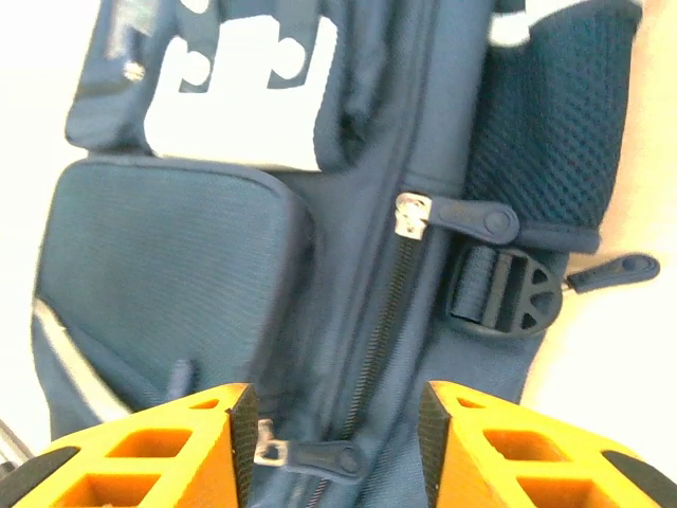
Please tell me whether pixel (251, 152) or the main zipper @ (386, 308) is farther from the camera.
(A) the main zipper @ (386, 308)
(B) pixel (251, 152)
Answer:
B
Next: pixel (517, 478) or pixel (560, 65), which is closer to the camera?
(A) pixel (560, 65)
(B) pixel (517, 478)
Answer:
B
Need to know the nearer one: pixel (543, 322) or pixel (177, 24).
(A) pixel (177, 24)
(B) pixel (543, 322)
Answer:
B
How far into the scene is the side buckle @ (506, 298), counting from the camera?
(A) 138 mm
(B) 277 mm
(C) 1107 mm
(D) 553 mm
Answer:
A
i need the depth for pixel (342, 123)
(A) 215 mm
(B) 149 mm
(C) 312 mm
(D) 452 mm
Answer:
B
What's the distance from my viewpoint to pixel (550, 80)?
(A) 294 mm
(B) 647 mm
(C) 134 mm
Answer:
C
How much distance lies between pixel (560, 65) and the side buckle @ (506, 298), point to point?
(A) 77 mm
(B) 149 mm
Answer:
A
